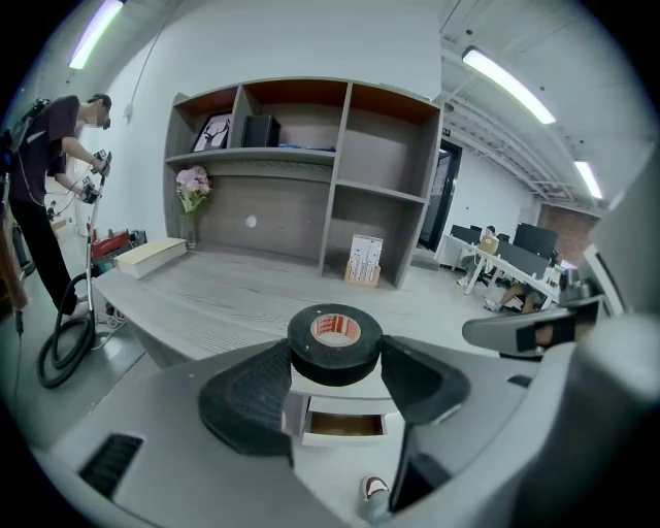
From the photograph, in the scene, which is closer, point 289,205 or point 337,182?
point 337,182

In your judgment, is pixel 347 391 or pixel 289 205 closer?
pixel 347 391

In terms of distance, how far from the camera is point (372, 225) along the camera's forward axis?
20.58 inches

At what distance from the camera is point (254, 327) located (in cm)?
24.8

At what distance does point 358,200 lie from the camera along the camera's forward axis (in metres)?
0.495

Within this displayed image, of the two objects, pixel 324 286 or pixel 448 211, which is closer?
pixel 324 286

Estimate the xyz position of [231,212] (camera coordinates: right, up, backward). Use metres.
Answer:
(-0.391, 0.194, -0.525)

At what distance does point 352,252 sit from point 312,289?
0.508 ft

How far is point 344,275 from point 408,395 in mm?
397

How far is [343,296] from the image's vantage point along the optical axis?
1.273 ft

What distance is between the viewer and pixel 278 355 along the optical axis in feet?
0.235

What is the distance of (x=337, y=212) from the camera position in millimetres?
513

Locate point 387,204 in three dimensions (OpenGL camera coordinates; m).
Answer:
(0.183, 0.198, -0.493)

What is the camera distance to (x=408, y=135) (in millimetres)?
394

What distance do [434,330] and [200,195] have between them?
82.5cm

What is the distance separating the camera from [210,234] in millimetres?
556

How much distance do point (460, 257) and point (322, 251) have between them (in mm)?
3652
